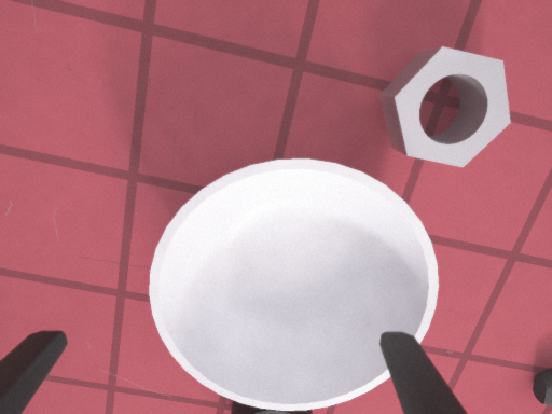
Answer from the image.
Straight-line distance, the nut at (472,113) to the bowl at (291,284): 8.7 centimeters.
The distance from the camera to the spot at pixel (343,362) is 13.6 centimeters.
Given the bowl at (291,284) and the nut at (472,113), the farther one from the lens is the bowl.
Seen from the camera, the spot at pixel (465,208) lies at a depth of 13.7 centimeters.
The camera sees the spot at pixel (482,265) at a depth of 14.5 centimeters.
